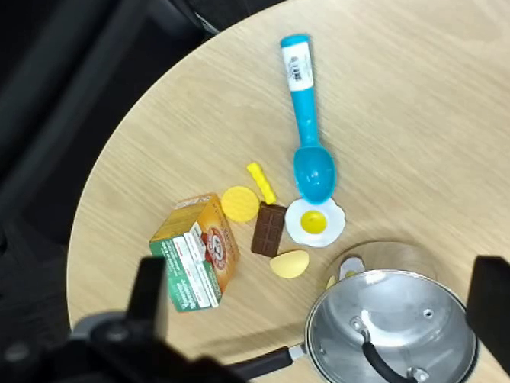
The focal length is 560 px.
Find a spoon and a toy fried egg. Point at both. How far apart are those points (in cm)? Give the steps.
Spoon: pixel (314, 165), depth ~ 61.3 cm
Toy fried egg: pixel (314, 221), depth ~ 65.6 cm
Offset across the image ~ 6.2 cm
Depth offset = 65.6 - 61.3 = 4.3 cm
Total distance = sqrt(offset across the image**2 + depth offset**2) = sqrt(6.2**2 + 4.3**2) = 7.5 cm
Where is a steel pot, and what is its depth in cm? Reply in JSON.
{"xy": [388, 343], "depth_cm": 68.8}
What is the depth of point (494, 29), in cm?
53.7
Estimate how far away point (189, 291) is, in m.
0.602
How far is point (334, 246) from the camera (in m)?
0.672
